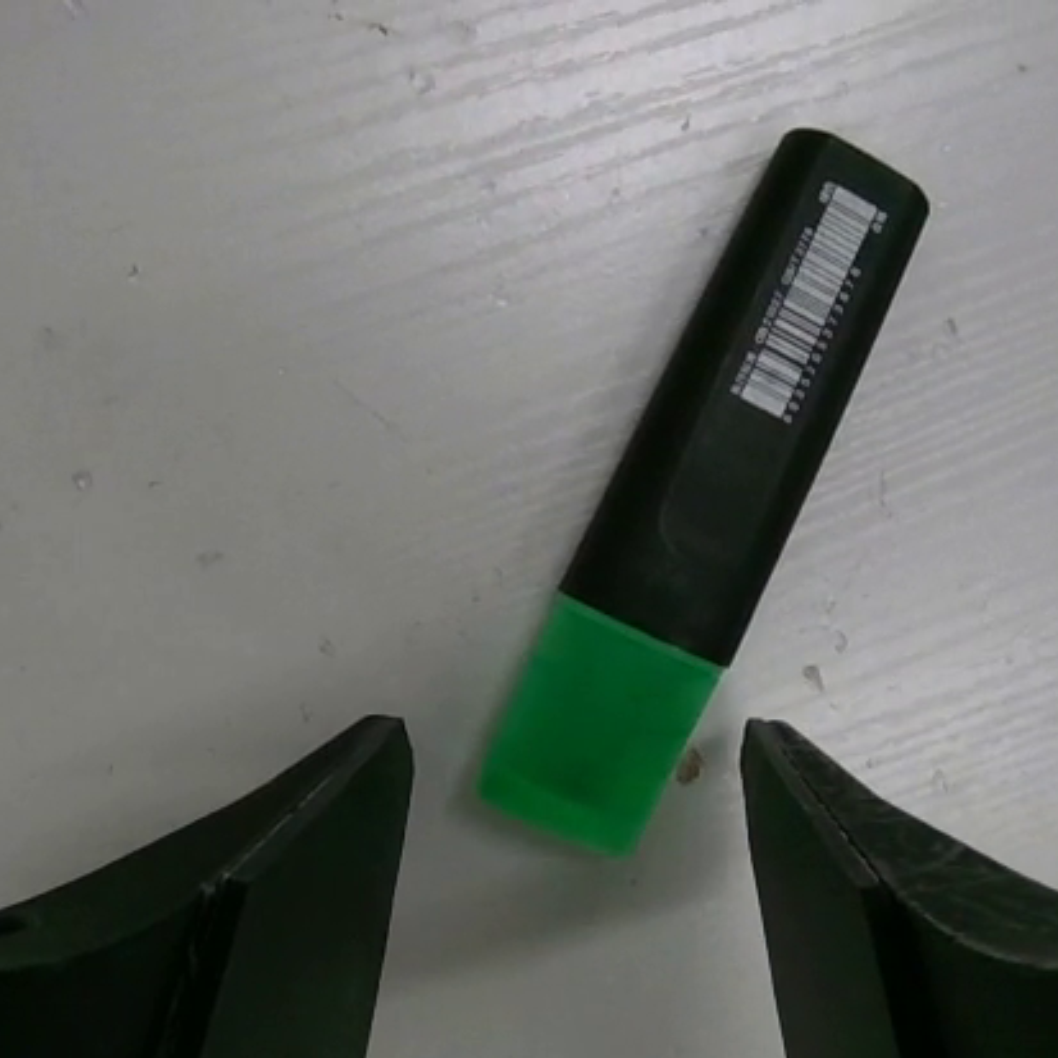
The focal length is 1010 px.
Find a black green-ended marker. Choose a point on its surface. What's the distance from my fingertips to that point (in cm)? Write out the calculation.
Where the fingertips would meet: at (572, 738), depth ≈ 14.9 cm
Black green-ended marker: at (703, 498), depth ≈ 13.9 cm
Ahead = object depth − fingertip depth = 13.9 − 14.9 = -1.0 cm
Right of the fingertips ≈ 1.8 cm
Down from the fingertips ≈ -3.4 cm
Distance = √(ahead² + right² + down²) = √((-1.0)² + 1.8² + (-3.4)²) = 4.0 cm
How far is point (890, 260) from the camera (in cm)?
13.9
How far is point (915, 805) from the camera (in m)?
0.167
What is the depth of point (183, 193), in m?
0.135
